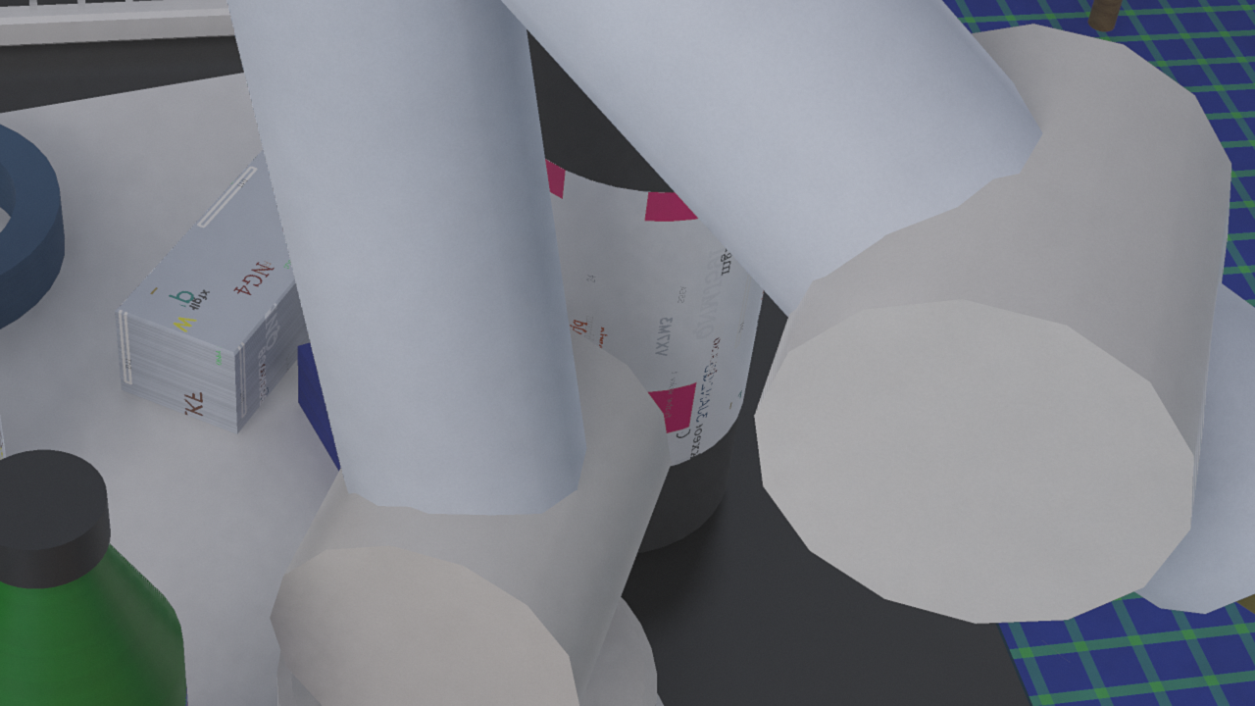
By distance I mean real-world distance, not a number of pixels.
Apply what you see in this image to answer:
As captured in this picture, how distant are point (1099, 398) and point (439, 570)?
0.662ft

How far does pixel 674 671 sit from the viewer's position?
698 mm

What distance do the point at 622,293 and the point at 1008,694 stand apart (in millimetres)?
185

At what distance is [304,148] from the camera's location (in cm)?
48.8

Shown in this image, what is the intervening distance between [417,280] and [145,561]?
240mm

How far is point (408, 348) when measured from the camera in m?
0.520

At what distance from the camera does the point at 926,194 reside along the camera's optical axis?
1.371 feet

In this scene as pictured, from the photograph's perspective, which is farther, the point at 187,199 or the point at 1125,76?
the point at 187,199

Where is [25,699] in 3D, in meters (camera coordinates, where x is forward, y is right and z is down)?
(0.499, -0.136, 0.078)

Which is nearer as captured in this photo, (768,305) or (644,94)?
(644,94)

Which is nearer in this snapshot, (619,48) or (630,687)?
(619,48)

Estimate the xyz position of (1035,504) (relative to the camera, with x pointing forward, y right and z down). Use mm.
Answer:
(423, 78, 29)

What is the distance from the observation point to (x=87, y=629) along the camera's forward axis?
49.8 cm

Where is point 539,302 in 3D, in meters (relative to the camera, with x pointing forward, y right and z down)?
(0.532, -0.021, -0.012)

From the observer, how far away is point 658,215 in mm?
626

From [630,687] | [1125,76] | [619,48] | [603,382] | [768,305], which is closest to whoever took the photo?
[619,48]

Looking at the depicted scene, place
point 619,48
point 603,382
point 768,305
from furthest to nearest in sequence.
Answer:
1. point 768,305
2. point 603,382
3. point 619,48

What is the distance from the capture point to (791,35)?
0.412 metres

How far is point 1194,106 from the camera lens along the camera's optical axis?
1.507 ft

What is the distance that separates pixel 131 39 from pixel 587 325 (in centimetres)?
33.5

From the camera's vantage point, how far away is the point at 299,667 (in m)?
0.590

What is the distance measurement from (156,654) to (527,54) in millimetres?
164

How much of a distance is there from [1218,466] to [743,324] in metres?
0.256
